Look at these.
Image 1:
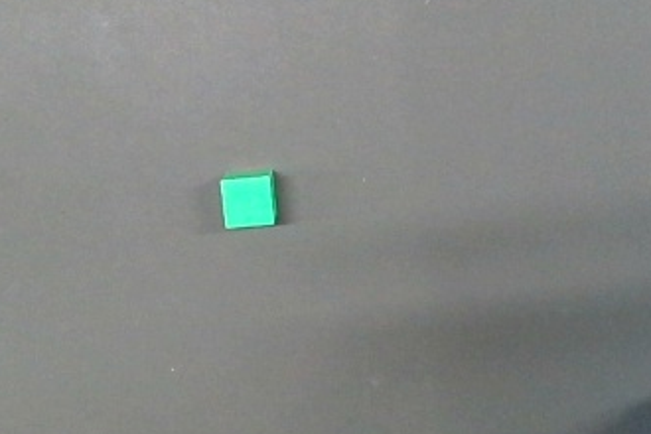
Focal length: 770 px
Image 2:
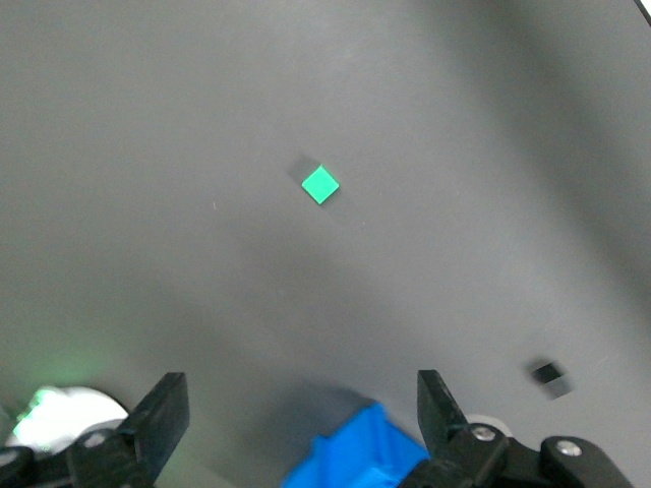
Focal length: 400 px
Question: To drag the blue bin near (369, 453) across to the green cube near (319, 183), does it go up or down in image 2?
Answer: Up

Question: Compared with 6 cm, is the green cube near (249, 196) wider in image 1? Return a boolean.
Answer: False

